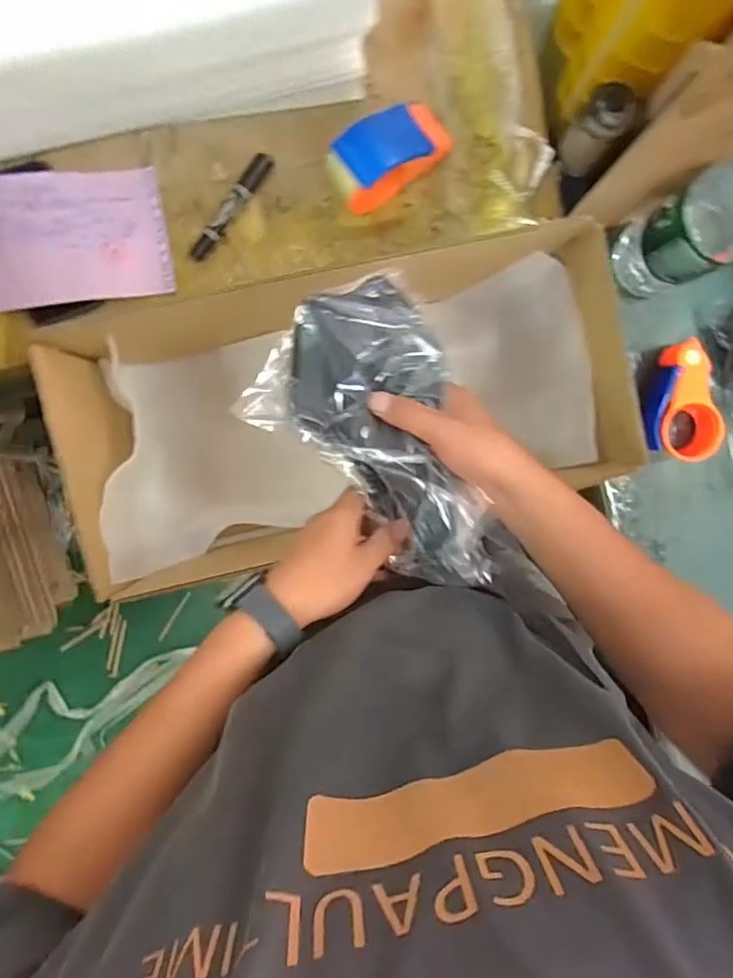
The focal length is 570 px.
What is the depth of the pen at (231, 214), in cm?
65.3
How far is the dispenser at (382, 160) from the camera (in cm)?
63.4
